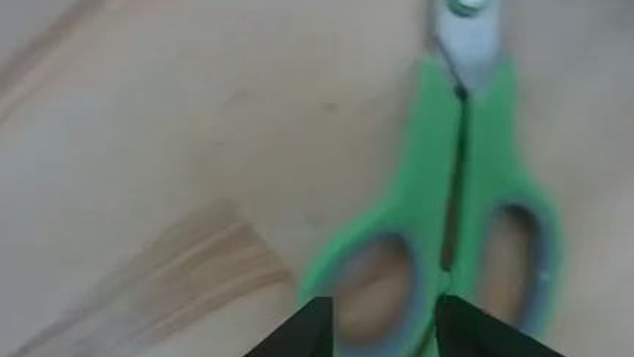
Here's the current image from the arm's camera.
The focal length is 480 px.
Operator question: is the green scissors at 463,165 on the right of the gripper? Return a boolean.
true

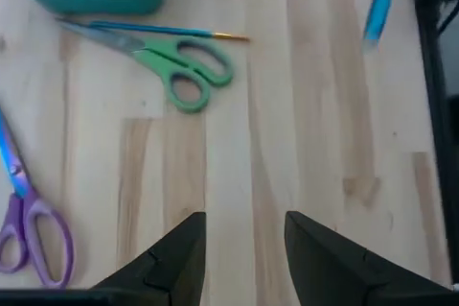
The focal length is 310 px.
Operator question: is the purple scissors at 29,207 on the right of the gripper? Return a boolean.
false

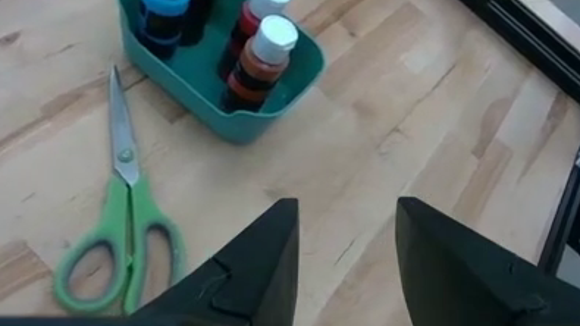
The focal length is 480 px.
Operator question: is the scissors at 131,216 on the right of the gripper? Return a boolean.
false

